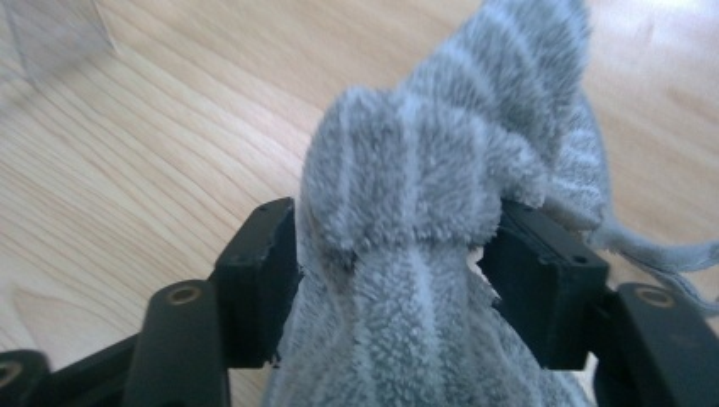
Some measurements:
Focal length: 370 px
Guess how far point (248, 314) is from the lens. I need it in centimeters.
7.0 cm
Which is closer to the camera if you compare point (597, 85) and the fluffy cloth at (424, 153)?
the fluffy cloth at (424, 153)
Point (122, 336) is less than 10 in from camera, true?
yes
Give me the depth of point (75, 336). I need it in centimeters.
13.7 cm
